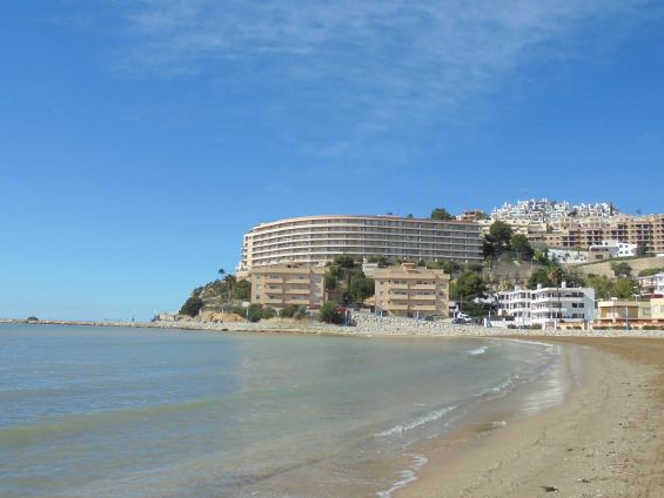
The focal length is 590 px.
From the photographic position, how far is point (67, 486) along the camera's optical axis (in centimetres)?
873

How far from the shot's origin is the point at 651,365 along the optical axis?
26.3 m

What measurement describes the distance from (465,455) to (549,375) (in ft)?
55.7

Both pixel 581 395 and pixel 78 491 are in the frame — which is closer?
pixel 78 491

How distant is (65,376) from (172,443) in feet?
54.3

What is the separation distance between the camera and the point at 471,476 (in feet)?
27.3

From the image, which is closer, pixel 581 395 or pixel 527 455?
pixel 527 455

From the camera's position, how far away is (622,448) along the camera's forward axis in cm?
933

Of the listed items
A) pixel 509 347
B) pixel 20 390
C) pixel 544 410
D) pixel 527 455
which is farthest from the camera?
pixel 509 347

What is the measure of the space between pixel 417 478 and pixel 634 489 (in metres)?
2.85

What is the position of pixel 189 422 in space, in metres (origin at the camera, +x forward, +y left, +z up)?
(14.25, 3.43, -4.18)

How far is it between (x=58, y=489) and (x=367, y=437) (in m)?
5.91

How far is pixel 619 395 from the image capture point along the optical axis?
16.6 metres

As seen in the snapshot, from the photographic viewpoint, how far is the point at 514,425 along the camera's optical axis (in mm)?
12848

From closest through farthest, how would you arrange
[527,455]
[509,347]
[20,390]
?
[527,455] → [20,390] → [509,347]

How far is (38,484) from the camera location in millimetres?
8844

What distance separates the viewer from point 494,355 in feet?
137

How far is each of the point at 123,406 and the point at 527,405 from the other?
11.4 m

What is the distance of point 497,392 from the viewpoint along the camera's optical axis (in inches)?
774

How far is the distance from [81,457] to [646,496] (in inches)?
356

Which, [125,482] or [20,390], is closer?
[125,482]

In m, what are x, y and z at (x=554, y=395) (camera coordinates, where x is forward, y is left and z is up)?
(18.11, -6.82, -4.50)

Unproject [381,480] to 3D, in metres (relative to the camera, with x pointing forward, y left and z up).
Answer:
(8.53, -0.71, -3.36)
